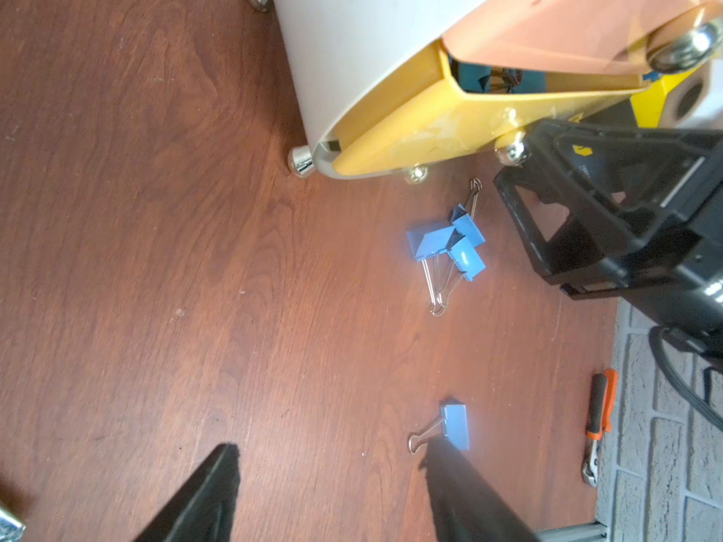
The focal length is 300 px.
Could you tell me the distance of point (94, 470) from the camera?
0.17 metres

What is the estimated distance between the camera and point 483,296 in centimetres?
41.5

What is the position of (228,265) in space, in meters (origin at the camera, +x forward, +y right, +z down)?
(0.224, -0.102, -0.003)

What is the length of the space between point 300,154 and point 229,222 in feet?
0.26

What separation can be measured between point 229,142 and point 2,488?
0.24 meters

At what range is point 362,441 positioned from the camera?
29.5cm

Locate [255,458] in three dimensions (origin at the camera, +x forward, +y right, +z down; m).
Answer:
(0.232, -0.085, 0.139)

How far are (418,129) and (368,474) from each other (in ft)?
0.96

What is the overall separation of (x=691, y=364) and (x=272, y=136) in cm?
81.8

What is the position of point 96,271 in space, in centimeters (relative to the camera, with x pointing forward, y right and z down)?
(17.6, -16.6, 0.0)

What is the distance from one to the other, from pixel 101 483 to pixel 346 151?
0.789 ft

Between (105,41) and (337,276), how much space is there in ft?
0.73

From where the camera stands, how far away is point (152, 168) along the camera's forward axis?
0.20 m

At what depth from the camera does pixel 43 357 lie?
0.16m

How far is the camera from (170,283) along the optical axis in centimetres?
20.1

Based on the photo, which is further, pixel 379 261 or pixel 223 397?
pixel 379 261

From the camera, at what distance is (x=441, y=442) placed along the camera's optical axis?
90 mm

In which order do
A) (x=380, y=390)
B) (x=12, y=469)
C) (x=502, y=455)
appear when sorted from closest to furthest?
(x=12, y=469)
(x=380, y=390)
(x=502, y=455)

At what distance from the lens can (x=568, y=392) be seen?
0.55m

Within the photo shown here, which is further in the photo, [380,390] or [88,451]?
[380,390]

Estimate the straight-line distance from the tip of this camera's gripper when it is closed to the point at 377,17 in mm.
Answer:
147

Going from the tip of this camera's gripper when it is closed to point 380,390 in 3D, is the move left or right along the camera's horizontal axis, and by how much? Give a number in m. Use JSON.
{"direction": "right", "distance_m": 0.026}

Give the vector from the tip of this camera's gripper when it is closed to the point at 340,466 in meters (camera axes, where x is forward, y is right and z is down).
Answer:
(0.186, -0.013, 0.119)

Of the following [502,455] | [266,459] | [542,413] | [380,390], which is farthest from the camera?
[542,413]

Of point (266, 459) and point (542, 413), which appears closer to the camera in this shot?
point (266, 459)

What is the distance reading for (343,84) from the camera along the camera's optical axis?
0.14 m

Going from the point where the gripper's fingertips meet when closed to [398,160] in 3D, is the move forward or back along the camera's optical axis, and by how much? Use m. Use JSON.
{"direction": "forward", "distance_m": 0.095}
